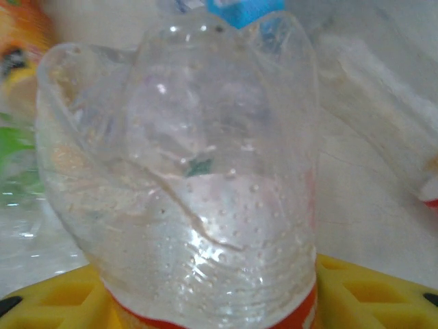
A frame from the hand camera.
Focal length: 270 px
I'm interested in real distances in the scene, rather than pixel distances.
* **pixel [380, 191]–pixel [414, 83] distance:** 78 mm.
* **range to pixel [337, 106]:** 199 mm.
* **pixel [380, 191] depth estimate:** 186 mm.
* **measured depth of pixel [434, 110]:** 179 mm.
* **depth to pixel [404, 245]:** 180 mm.
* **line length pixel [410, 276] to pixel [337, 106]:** 126 mm.
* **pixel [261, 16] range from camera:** 177 mm.
